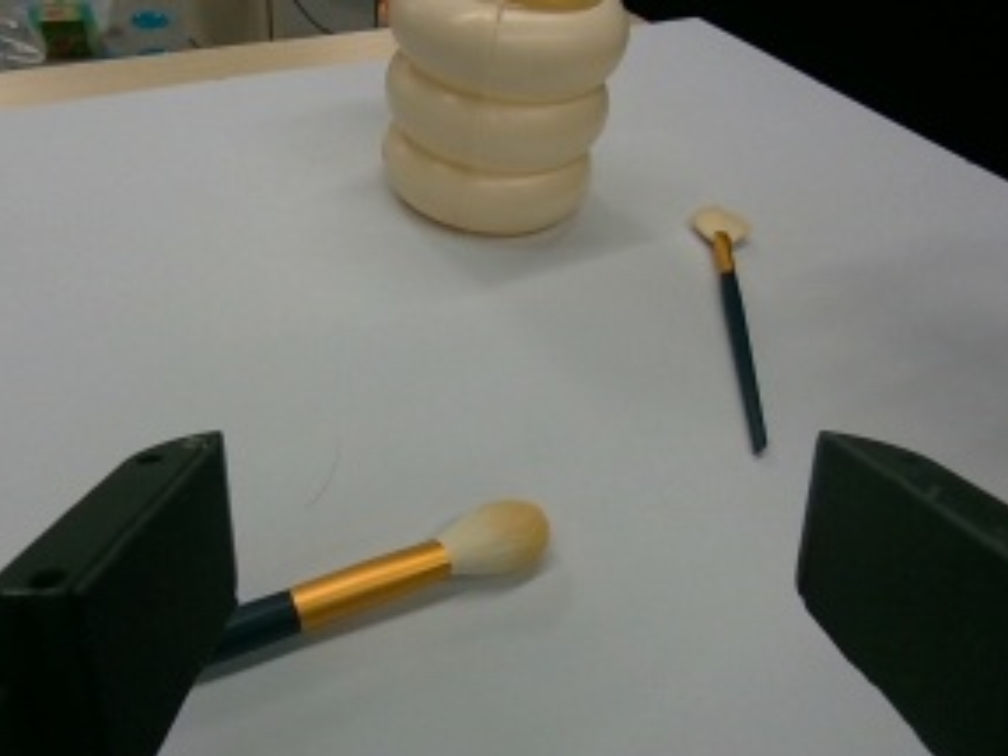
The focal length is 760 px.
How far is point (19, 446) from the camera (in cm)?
24.6
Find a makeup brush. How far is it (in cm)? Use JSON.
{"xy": [491, 544], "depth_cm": 22.8}
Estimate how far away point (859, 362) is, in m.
0.33
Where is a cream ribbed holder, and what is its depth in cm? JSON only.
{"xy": [502, 64], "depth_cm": 29.9}
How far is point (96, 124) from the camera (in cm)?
39.9
